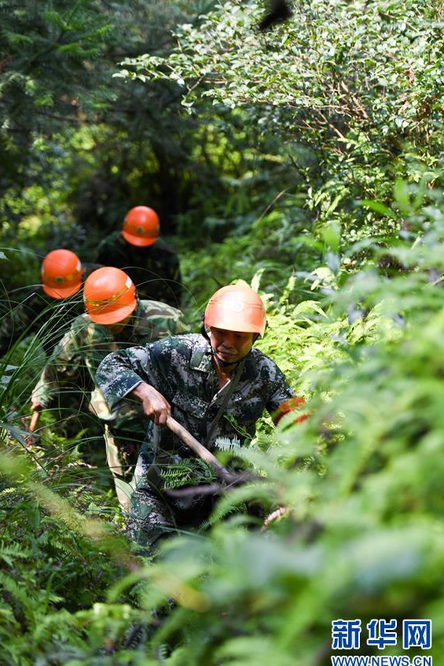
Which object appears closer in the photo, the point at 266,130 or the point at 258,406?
the point at 258,406

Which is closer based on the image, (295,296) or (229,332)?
(229,332)

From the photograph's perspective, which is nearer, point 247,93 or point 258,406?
point 258,406

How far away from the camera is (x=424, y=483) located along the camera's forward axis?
4.71 feet

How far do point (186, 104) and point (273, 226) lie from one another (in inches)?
165

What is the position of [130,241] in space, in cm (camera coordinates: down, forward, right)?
(-94, 770, -94)

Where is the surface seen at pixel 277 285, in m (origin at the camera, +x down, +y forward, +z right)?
(-0.43, 6.85, 0.50)

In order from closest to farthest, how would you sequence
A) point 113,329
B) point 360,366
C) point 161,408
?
point 360,366, point 161,408, point 113,329

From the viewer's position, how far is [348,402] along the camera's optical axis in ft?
5.34

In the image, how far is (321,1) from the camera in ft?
17.1

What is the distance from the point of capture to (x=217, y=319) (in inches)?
150

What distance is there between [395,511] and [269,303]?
4.43 m

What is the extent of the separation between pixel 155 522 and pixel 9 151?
5.52 meters

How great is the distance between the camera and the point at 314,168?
6.28 m

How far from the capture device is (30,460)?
3636mm

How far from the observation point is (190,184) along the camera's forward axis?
502 inches

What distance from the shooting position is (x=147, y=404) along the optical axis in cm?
374

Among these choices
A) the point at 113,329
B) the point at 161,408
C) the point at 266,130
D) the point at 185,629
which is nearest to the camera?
the point at 185,629

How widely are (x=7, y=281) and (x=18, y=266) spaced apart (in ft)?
2.89

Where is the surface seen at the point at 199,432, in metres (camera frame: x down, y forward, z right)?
(0.55, 4.12, -0.13)

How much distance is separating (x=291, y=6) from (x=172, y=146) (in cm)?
439

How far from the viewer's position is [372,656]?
1878 mm

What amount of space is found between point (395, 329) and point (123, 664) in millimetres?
1557
